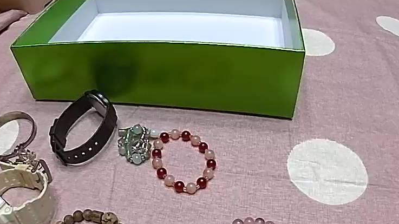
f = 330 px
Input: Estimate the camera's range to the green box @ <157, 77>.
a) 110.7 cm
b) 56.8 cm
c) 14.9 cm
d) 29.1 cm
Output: d)
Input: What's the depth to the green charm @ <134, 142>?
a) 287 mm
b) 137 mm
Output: a)
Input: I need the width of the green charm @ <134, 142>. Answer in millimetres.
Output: 28 mm.
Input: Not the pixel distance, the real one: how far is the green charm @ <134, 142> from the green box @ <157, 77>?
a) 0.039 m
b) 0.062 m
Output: b)
